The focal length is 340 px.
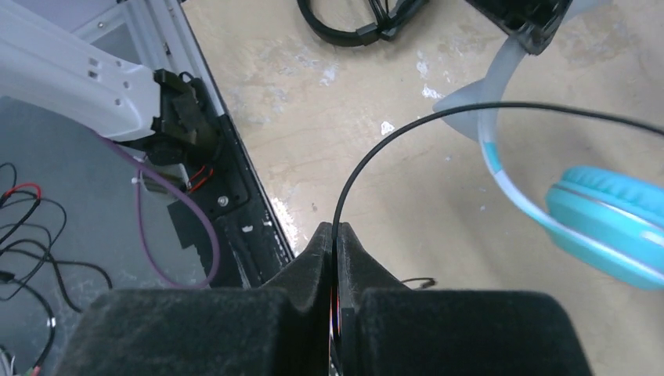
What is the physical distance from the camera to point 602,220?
0.605 ft

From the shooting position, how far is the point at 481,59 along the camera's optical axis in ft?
1.388

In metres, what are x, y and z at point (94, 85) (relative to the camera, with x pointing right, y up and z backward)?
(-0.195, 0.086, -0.268)

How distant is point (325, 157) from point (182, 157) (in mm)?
171

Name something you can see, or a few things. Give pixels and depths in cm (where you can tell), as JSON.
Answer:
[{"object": "teal cup", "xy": [607, 223], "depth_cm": 18.2}, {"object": "thin black cable", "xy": [405, 128]}]

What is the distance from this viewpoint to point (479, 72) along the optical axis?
42.2 centimetres

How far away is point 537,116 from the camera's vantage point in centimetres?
40.1

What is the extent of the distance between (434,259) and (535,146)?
179 millimetres

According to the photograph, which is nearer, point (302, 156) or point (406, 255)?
point (406, 255)

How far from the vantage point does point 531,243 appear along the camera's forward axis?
15.15 inches

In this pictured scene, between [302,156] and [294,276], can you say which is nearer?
[294,276]

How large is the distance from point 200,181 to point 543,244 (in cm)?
42.9

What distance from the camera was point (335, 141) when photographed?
0.445 metres

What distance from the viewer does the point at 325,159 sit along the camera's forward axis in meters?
0.444

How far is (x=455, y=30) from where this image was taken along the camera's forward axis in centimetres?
43.4

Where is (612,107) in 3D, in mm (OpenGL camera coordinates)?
(316, 99, -387)

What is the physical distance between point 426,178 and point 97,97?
34.1 cm

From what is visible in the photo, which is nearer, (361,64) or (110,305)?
(110,305)
